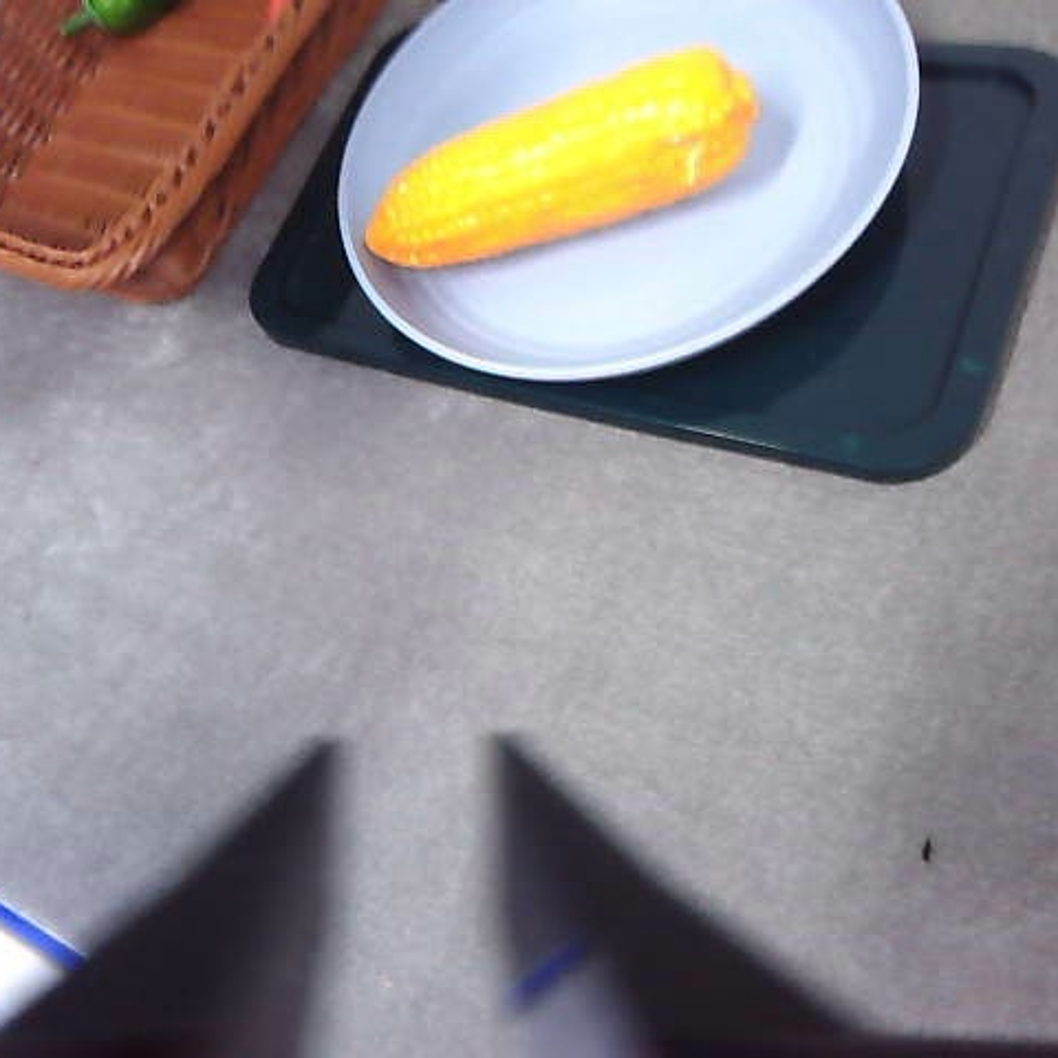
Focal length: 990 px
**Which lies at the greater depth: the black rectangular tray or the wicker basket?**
wicker basket

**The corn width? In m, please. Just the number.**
0.043

